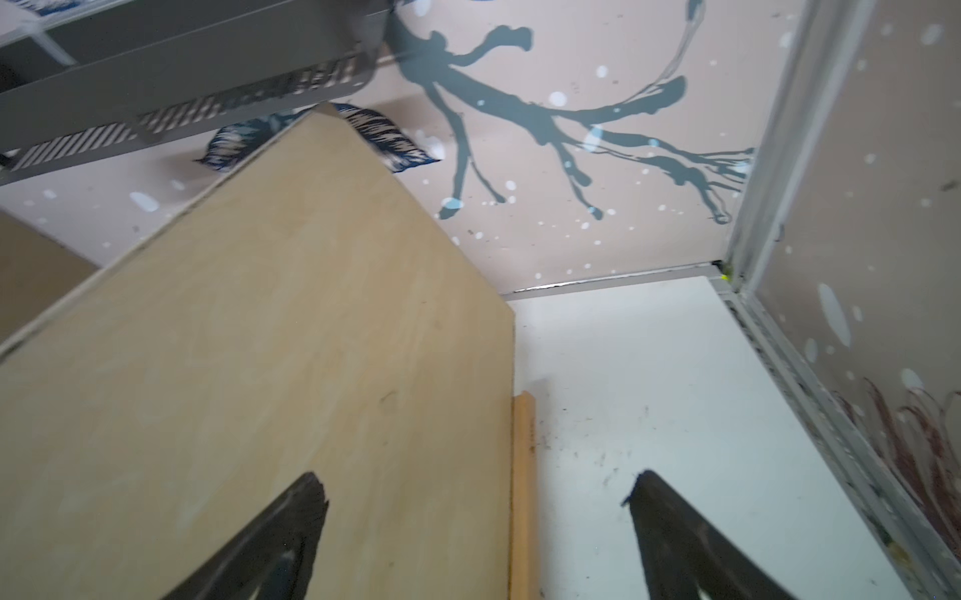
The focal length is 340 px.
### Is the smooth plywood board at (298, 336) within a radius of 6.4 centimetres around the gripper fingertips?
no

